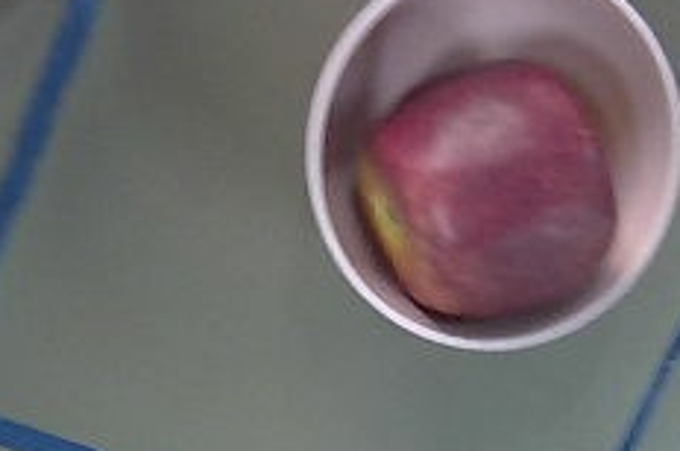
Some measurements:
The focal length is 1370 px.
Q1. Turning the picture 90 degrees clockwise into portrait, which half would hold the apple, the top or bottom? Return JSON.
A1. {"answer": "bottom"}

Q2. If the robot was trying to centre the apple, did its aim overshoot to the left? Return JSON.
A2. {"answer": "yes"}

